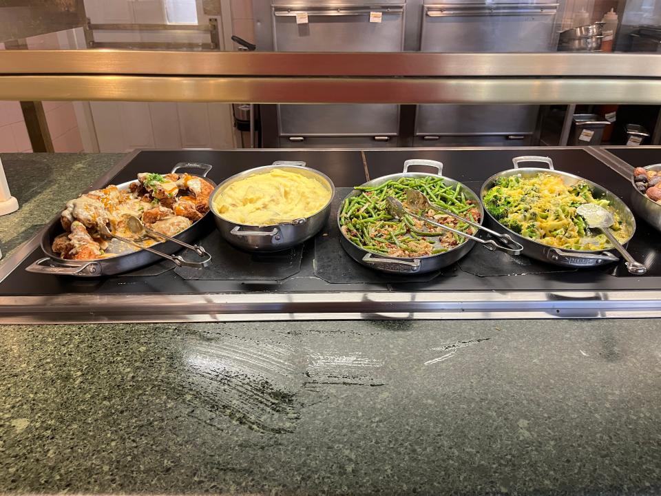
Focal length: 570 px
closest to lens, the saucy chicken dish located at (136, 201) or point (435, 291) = Point (435, 291).
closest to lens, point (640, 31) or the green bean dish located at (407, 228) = Point (640, 31).
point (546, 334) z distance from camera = 1051 millimeters.
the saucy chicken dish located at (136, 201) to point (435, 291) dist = 719 millimeters.
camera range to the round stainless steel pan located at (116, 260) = 1124 millimeters.
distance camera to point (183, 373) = 991 millimeters.
